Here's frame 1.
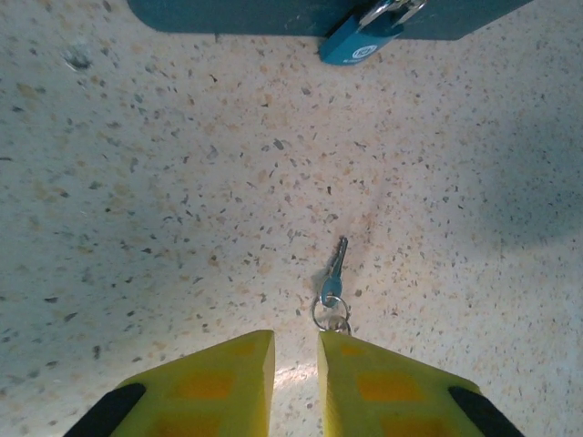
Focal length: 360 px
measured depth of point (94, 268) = 4.5 inches
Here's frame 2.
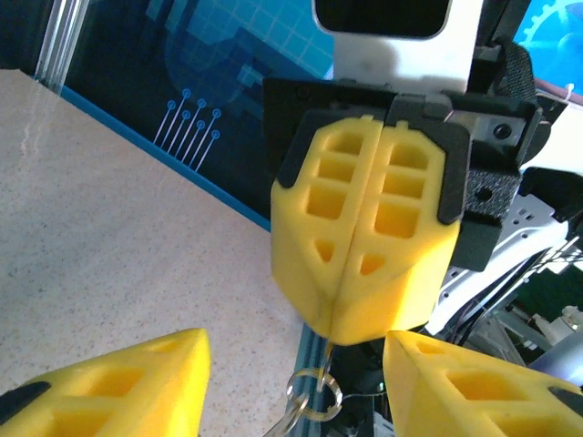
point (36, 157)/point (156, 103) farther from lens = Point (156, 103)
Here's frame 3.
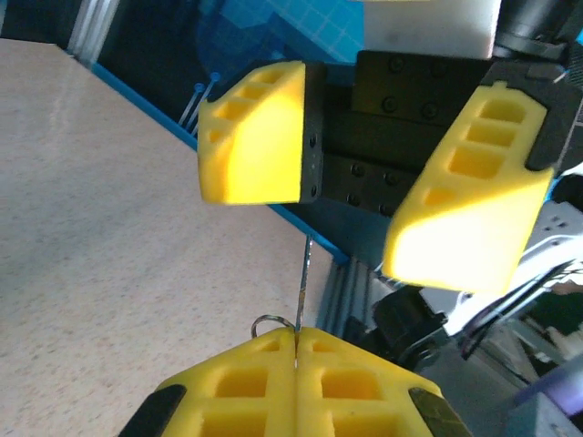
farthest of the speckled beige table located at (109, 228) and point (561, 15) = The speckled beige table located at (109, 228)
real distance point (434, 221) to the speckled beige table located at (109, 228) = 17.2 inches
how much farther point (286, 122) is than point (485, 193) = 2.2 inches
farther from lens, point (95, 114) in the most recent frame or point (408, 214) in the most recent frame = Point (95, 114) in the most recent frame
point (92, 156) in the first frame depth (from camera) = 4.5 inches
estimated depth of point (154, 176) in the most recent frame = 22.3 inches
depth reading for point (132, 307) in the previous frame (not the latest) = 15.8 inches
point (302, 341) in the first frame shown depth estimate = 5.8 inches
